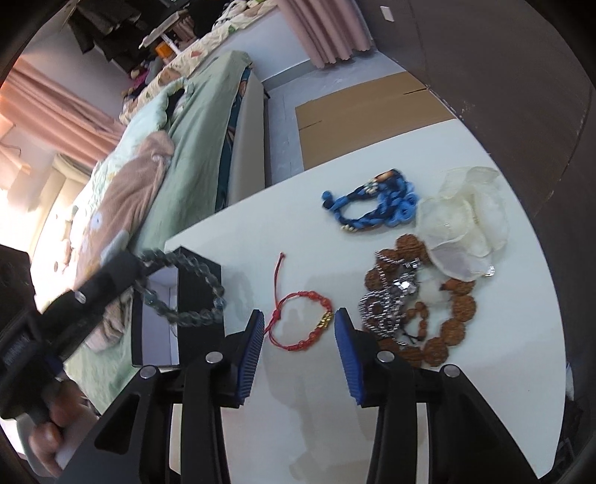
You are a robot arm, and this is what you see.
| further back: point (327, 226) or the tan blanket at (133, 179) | the tan blanket at (133, 179) |
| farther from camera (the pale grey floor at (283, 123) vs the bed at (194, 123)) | the pale grey floor |
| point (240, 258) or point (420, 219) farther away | point (240, 258) |
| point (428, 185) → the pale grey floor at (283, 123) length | 112.8 cm |
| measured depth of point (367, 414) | 13.3 cm |
